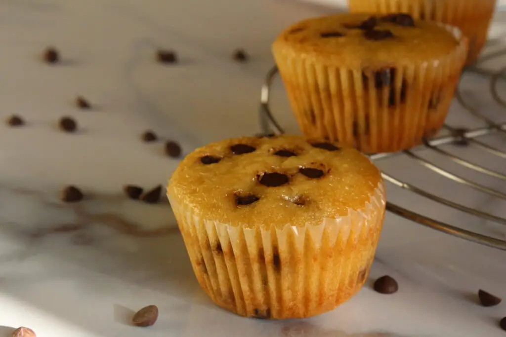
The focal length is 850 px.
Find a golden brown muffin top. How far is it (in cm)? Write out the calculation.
Pixel: (274, 181)
Endpoints: (168, 184), (381, 181)
Size in the image = √((381 - 168)² + (184 - 181)²) = 213 px
True size ≈ 6.9 cm
Distance from the camera = focal length × true size / size in the image = 850 × 6.9 / 213 = 27.5 cm
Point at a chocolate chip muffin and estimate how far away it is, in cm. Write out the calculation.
Pixel: (279, 223)
Endpoints: (173, 209), (378, 235)
Size in the image = √((378 - 173)² + (235 - 209)²) = 207 px
True size ≈ 6.7 cm
Distance from the camera = focal length × true size / size in the image = 850 × 6.7 / 207 = 27.5 cm
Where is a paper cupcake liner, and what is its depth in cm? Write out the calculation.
Pixel: (282, 260)
Endpoints: (192, 264), (373, 257)
Size in the image = √((373 - 192)² + (264 - 257)²) = 181 px
True size ≈ 5.8 cm
Distance from the camera = focal length × true size / size in the image = 850 × 5.8 / 181 = 27.2 cm
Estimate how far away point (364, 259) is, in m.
0.280
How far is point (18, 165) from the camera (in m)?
0.362
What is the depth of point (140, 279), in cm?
29.7
